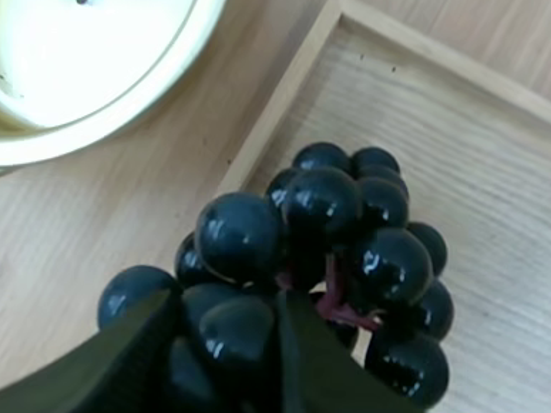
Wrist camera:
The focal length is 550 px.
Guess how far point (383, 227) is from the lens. 13.5 centimetres
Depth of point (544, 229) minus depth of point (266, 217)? 10.4 centimetres
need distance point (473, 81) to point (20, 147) 17.2 centimetres
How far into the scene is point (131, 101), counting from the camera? 18.0 centimetres
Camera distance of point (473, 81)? 22.0 centimetres
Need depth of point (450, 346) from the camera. 23.2 centimetres
